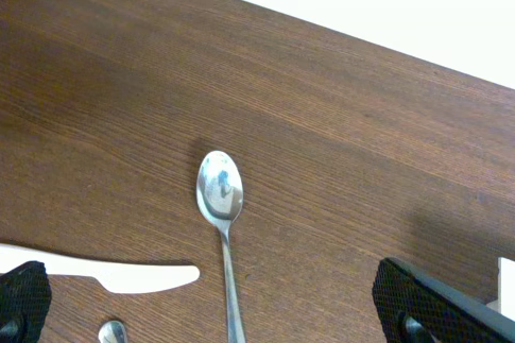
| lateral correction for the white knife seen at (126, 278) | Left |
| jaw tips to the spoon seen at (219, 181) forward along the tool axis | 186 millimetres |
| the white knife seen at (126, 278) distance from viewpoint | 276 millimetres |
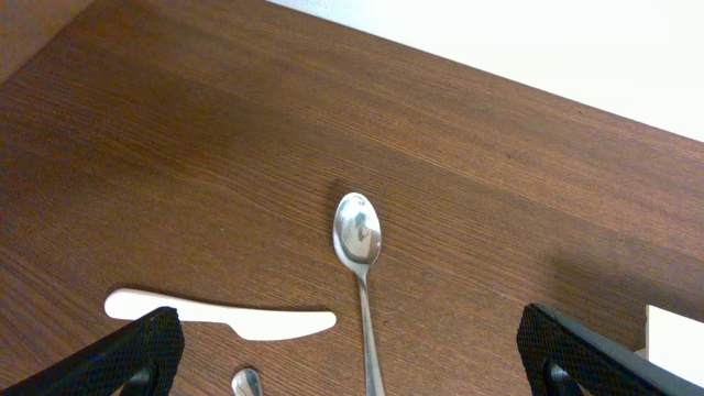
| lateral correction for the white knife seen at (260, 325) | Left |
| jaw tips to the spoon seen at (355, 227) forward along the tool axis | 185 millimetres |
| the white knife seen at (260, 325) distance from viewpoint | 276 millimetres |
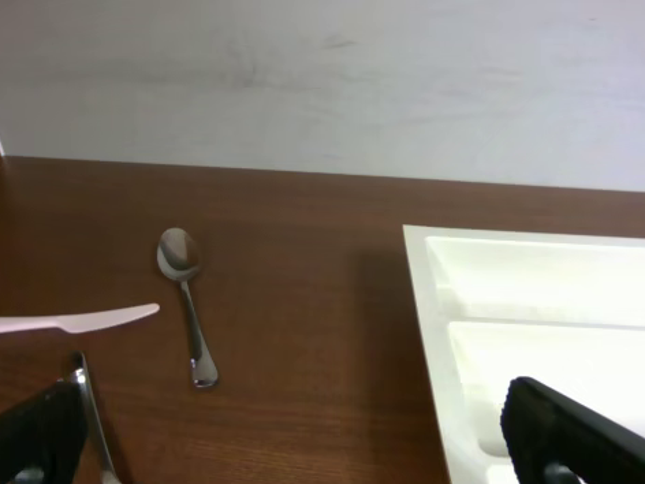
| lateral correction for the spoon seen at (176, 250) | Left |
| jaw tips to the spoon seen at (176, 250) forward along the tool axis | 307 millimetres |
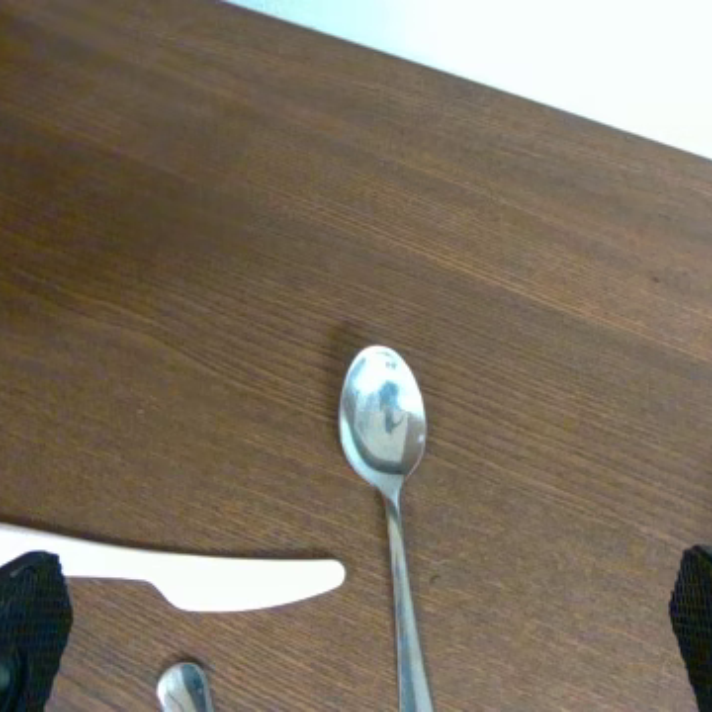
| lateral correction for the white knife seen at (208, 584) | Left |
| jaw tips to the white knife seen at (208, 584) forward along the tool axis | 134 millimetres |
